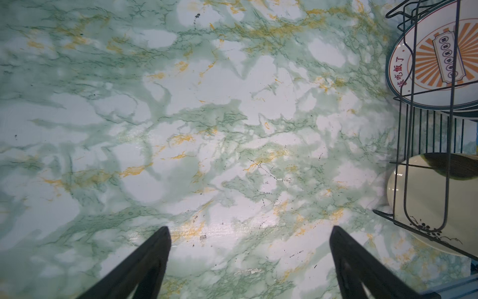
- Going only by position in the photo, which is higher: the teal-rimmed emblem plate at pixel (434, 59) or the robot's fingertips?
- The teal-rimmed emblem plate at pixel (434, 59) is higher in the photo.
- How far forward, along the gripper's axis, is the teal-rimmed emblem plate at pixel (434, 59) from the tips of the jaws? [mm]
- Approximately 272 mm.
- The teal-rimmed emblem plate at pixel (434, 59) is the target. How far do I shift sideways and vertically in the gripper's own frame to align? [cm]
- You'd move 34.5 cm to the right and 7.3 cm up.
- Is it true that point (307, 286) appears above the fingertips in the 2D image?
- No.
